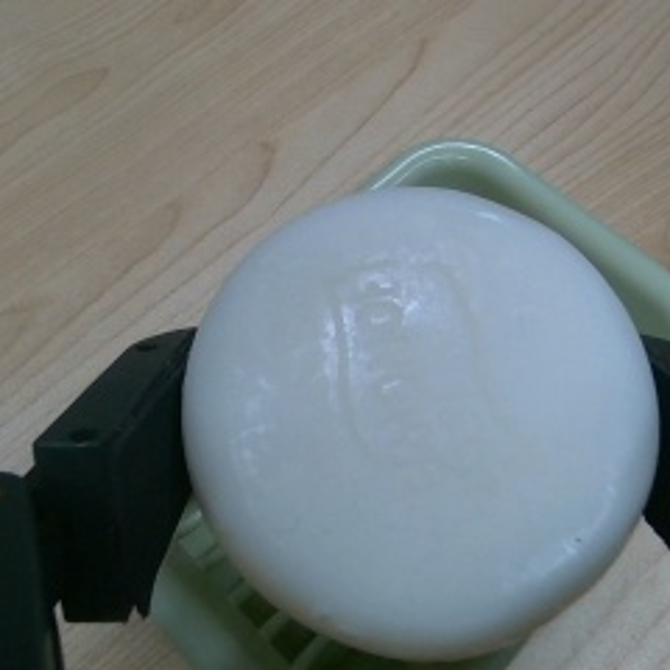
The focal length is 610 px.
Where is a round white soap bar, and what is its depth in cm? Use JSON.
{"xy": [422, 414], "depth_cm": 7.4}
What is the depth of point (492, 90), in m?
0.19
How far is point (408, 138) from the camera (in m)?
0.18
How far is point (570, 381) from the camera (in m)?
0.08
